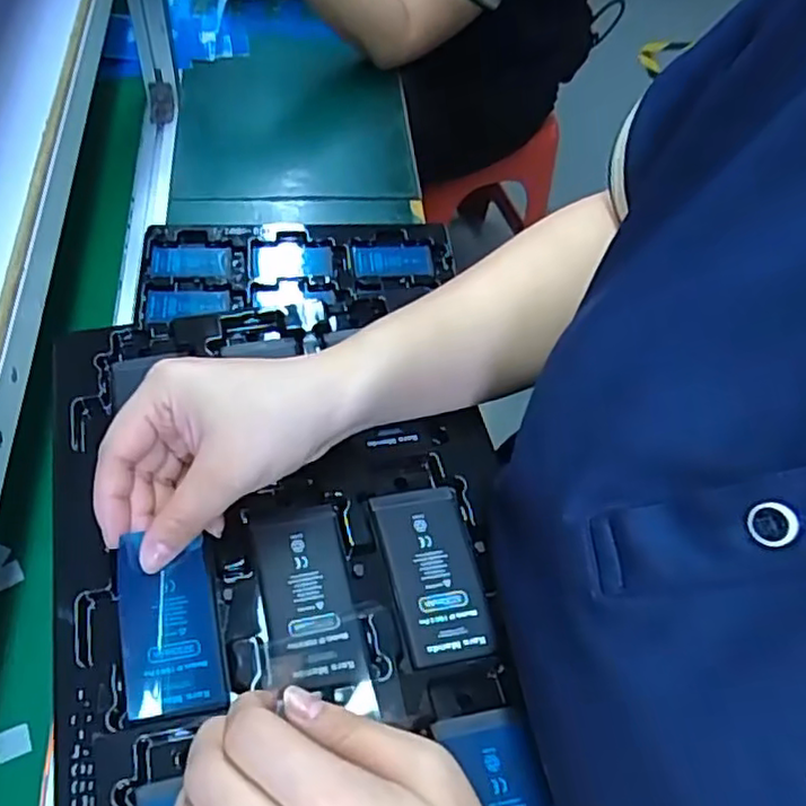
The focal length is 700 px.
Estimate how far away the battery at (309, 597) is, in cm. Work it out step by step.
Opposite edges: (296, 508), (323, 690)
Real span ~ 8.6 cm
Span in pixels = sqrt((323 - 296)**2 + (690 - 508)**2) = 184 px
Depth = focal length * real span / span in pixels = 700 * 8.6 / 184 = 32.7 cm
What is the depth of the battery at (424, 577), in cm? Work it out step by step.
Opposite edges: (411, 491), (456, 663)
Real span ~ 8.6 cm
Span in pixels = sqrt((456 - 411)**2 + (663 - 491)**2) = 178 px
Depth = focal length * real span / span in pixels = 700 * 8.6 / 178 = 33.8 cm
